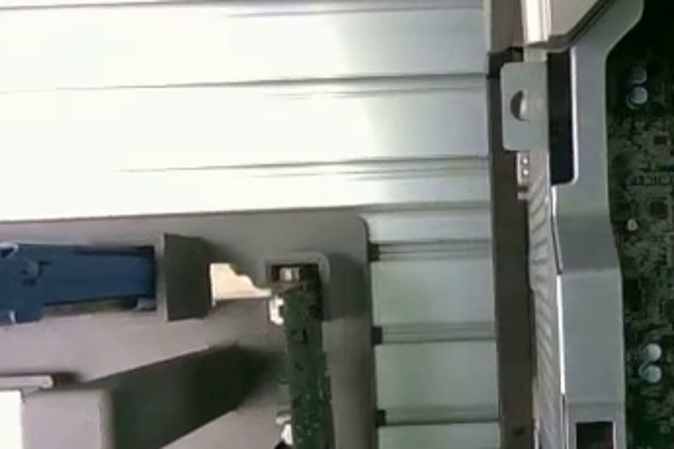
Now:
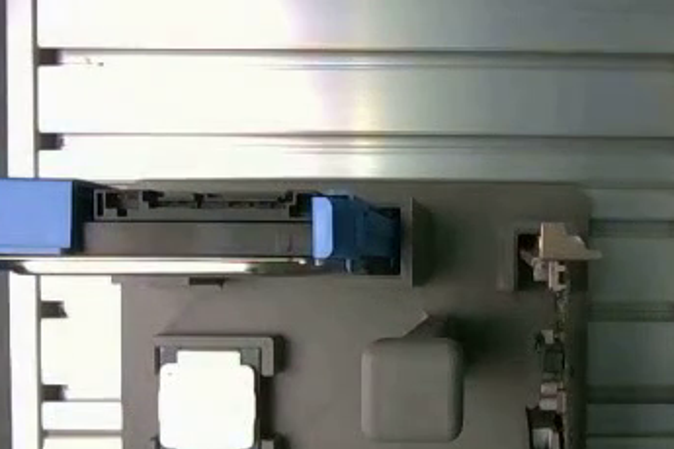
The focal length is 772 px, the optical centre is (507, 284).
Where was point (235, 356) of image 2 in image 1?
[17, 395]
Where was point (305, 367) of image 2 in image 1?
hidden
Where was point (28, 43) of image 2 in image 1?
out of view
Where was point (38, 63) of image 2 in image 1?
out of view
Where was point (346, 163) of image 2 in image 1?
[126, 198]
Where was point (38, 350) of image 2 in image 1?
out of view
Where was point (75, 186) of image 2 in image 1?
out of view
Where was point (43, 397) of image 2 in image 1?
out of view
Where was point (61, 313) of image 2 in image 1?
out of view
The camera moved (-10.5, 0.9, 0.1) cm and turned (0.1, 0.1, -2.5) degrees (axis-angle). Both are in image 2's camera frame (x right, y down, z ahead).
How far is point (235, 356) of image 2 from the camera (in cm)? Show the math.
Match in image 1: (17, 395)
Lens distortion: too large to triangulate
Depth by eye ~ 34.6 cm
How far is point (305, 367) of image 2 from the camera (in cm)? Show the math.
Match in image 1: hidden, so can't triangulate
Depth by eye ~ 36.1 cm
